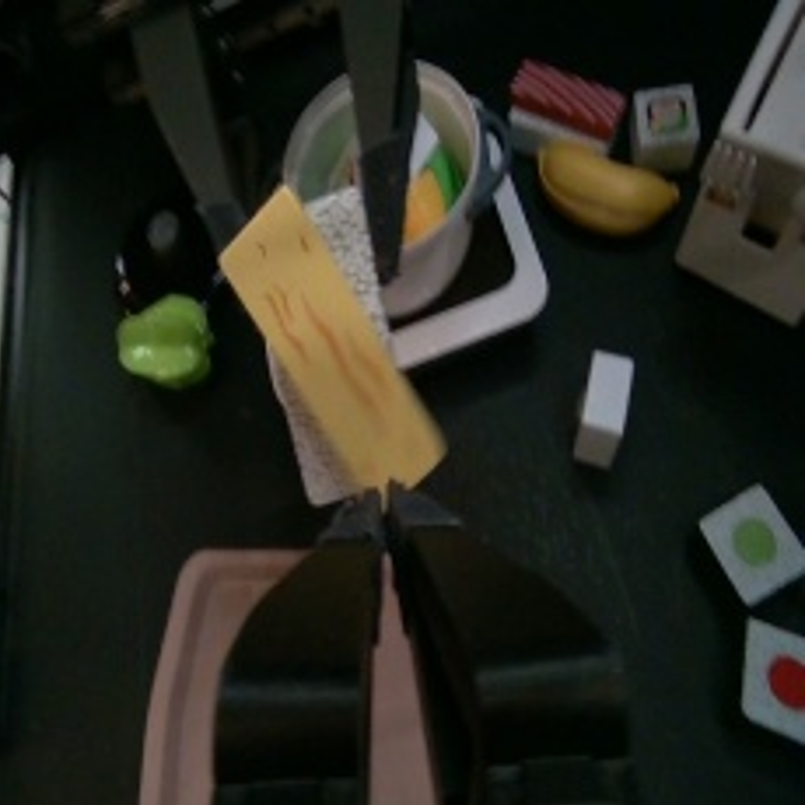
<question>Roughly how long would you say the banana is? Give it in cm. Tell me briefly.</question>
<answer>Along its longest axis, the banana measures 8.4 centimetres.</answer>
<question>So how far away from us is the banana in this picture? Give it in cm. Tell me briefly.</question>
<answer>The camera sees the banana at a depth of 37.2 centimetres.</answer>
